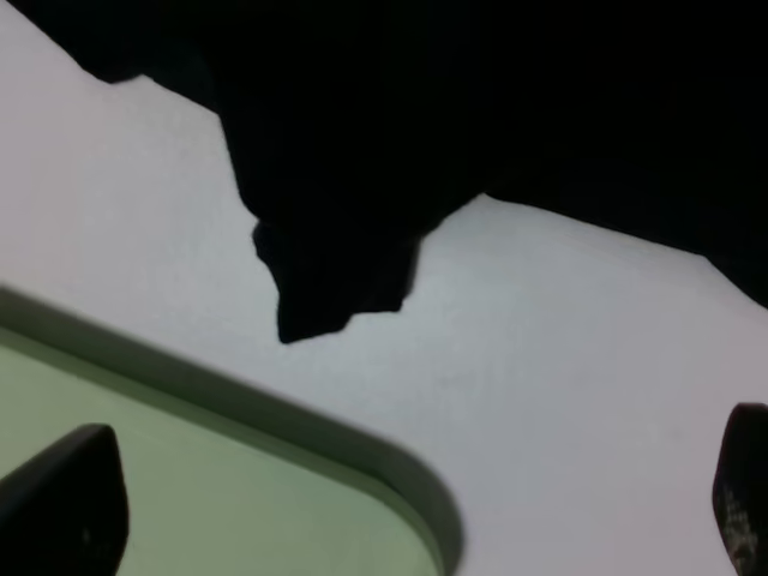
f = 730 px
The gripper's remaining advance to be level with the black cloth near (372, 114) is seven centimetres.
Getting the TCP in line with the black cloth near (372, 114) takes one centimetre to the left and five centimetres up.
